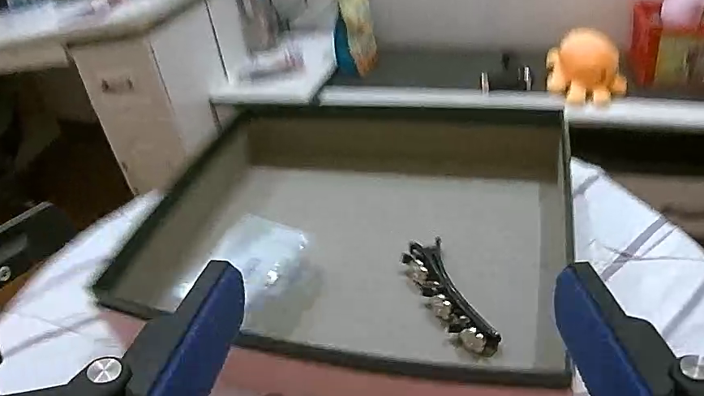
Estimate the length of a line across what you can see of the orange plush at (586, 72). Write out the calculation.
Real size ≈ 17.6 cm
Endpoints: (586, 27), (586, 105)
Apparent size = 105 - 27 = 78 px
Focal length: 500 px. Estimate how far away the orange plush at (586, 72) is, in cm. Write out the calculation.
Distance = focal length × real size / apparent size = 500 × 17.6 / 78 = 112.8 cm
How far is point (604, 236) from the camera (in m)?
0.324
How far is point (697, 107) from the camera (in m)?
1.000
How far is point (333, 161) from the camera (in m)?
0.430
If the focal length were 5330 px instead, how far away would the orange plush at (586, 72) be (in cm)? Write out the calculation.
Distance = focal length × real size / apparent size = 5330 × 17.6 / 78 = 1202.7 cm
